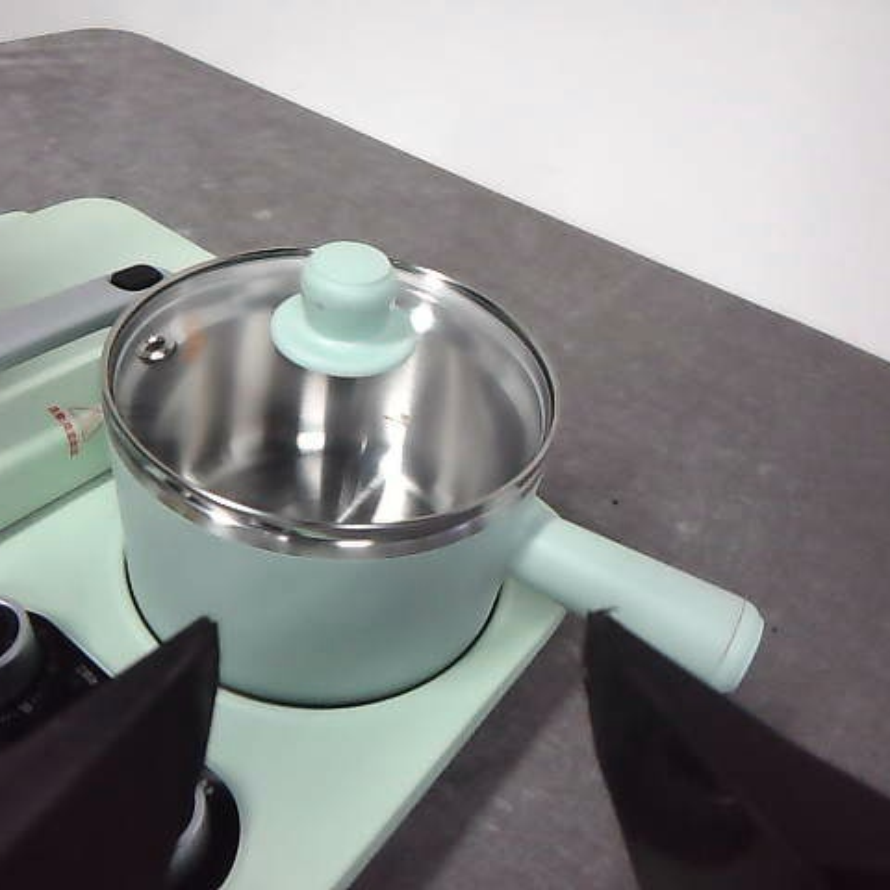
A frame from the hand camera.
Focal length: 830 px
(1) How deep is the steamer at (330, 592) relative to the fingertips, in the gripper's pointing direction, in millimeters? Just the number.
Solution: 114
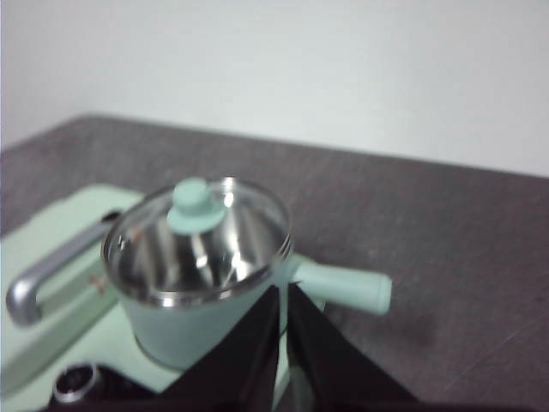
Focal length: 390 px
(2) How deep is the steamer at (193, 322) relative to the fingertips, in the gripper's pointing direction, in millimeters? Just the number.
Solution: 127
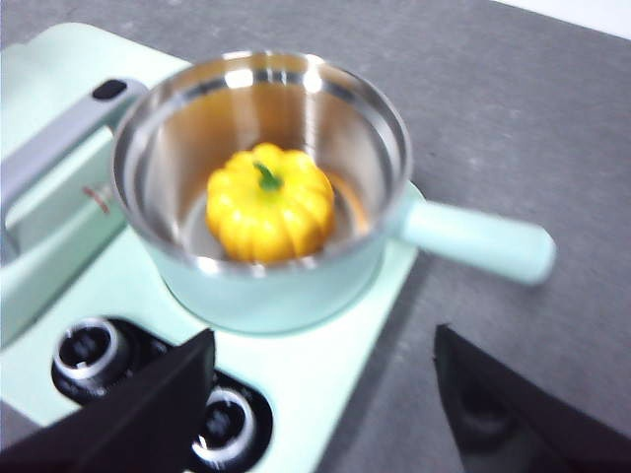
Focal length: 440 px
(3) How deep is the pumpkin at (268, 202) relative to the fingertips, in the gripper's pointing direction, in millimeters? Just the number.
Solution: 145
